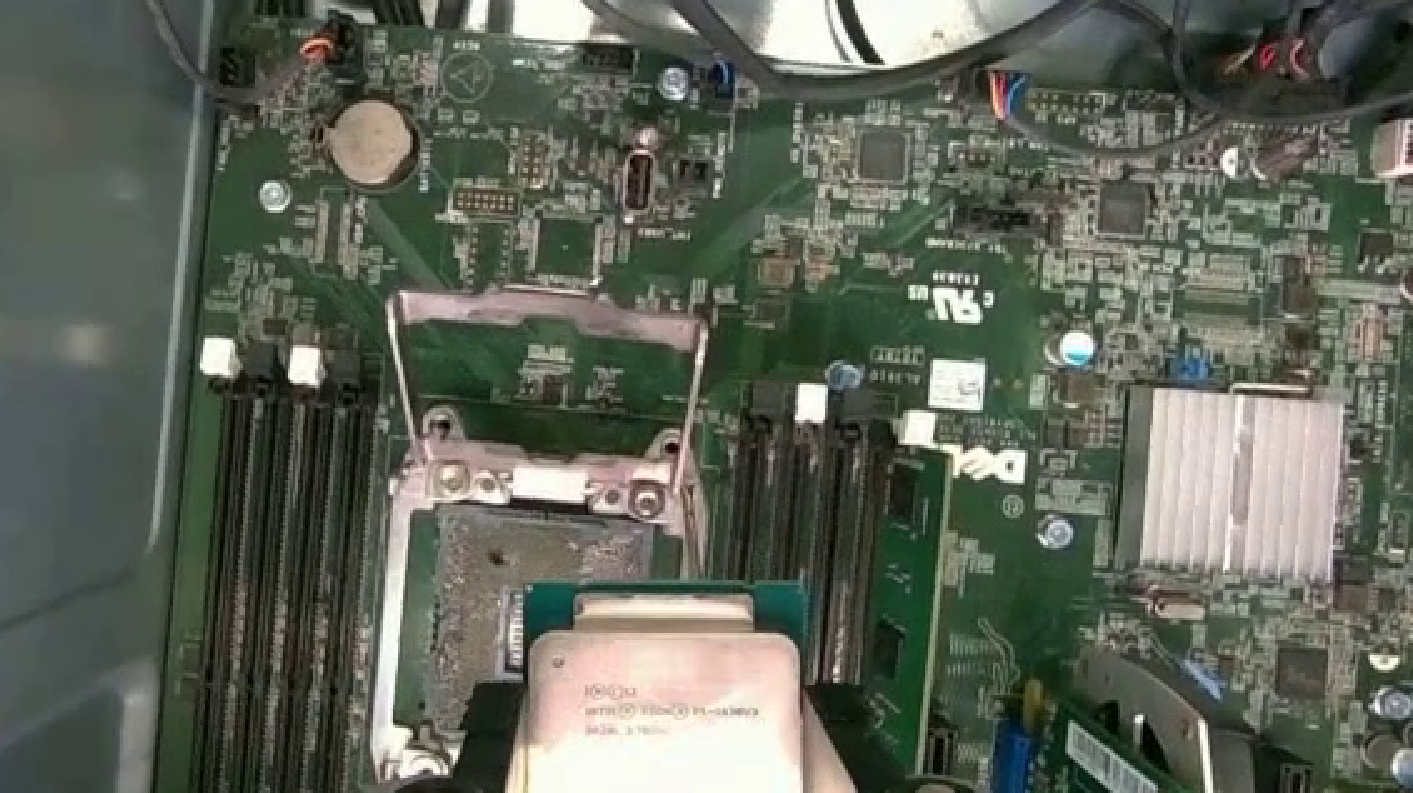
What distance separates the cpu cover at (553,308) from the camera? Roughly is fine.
~0.24 m
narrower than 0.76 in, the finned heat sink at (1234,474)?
no
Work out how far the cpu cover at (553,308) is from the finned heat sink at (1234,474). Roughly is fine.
~0.16 m
